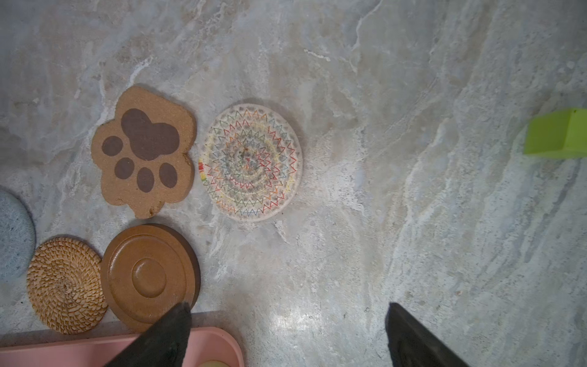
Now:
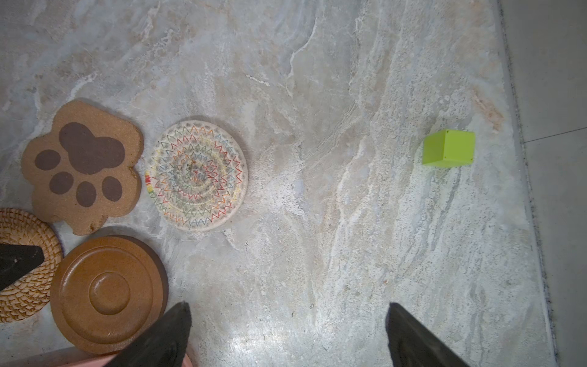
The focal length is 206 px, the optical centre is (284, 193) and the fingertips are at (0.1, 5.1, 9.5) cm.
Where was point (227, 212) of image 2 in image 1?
[279, 203]
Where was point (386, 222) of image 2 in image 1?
[465, 224]
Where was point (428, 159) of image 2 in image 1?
[534, 148]
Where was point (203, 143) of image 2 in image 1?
[256, 129]
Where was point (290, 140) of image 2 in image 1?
[351, 125]
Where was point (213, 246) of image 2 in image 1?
[263, 238]
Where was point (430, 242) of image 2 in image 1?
[524, 252]
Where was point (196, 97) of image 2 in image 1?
[249, 77]
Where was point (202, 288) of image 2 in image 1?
[252, 279]
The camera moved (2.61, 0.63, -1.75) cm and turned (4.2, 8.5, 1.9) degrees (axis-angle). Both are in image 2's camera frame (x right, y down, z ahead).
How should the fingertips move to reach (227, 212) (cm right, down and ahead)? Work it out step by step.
Match in image 1: (279, 203)
Lens distortion: small
Corrected for the turn = (279, 203) rotated by (-4.2, -8.5, -1.9) degrees = (249, 219)
Shift in x = 249 - 227 = 22 px
Pixels from centre = 249 - 284 = -35 px
Depth = (focal length * move right - pixels from centre * move ahead) / shift = (206 * 2.61 - (-35) * (-1.75)) / 22 = (537.66 - 61.25) / 22 = 476.41 / 22 = 21.7 cm
Right of the camera ≈ -6.1 cm
Down from the camera ≈ 1.8 cm
From the fingertips = (right, down, depth) - fingertips = (-6.1, 1.8, 21.7) - (0.1, 5.1, 9.5) = (-6.2, -3.3, 12.2) cm
Between the fingers? no
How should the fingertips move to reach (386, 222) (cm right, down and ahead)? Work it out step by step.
Match in image 1: (465, 224)
Lens distortion: small
Corrected for the turn = (465, 224) rotated by (-4.2, -8.5, -1.9) degrees = (420, 230)
Shift in x = 420 - 386 = 34 px
Pixels from centre = 420 - 284 = 136 px
Depth = (focal length * move right - pixels from centre * move ahead) / shift = (206 * 2.61 - 136 * (-1.75)) / 34 = (537.66 - (-238)) / 34 = 775.66 / 34 = 22.8 cm
Right of the camera ≈ 11.3 cm
Down from the camera ≈ 2.9 cm
From the fingertips = (right, down, depth) - fingertips = (11.3, 2.9, 22.8) - (0.1, 5.1, 9.5) = (11.2, -2.2, 13.3) cm
Between the fingers? no
